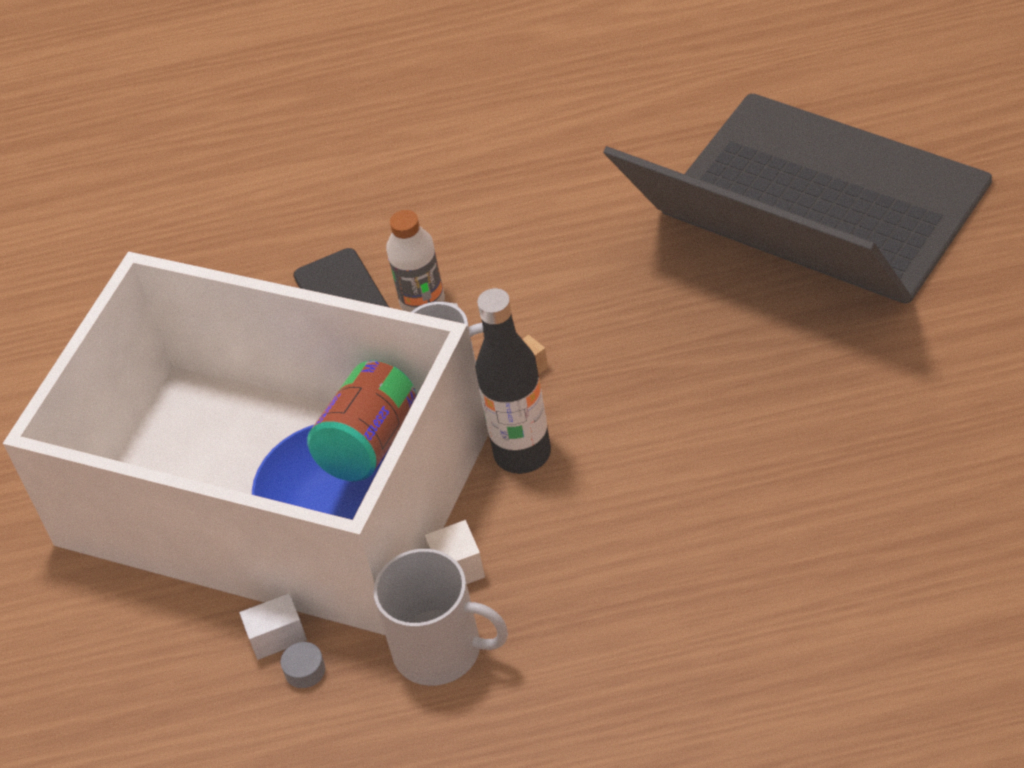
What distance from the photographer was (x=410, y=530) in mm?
2001

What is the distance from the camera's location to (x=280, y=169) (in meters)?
2.45

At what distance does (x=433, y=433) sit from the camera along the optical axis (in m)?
2.00

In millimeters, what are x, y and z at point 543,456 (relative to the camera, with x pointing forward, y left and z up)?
(2114, -32, -74)

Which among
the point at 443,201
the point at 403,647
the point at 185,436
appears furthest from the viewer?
the point at 443,201

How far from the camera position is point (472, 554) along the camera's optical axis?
79.11 inches

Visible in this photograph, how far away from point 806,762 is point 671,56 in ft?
3.16

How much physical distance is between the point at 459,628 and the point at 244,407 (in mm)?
426

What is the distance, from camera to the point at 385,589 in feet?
6.40

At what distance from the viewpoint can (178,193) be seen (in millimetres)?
2444

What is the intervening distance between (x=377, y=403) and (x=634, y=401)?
0.28 meters

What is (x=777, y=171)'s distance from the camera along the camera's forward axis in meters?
2.33

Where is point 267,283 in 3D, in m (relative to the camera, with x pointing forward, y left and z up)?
(2.096, 0.246, 0.101)

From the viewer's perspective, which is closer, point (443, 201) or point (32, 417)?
point (32, 417)

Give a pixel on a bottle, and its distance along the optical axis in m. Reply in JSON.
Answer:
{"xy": [413, 262], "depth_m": 2.208}

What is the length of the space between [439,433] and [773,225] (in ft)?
1.34

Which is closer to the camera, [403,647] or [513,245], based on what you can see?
[403,647]

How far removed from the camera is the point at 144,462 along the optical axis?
2184 mm

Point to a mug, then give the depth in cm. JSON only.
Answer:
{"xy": [426, 598], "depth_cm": 200.3}
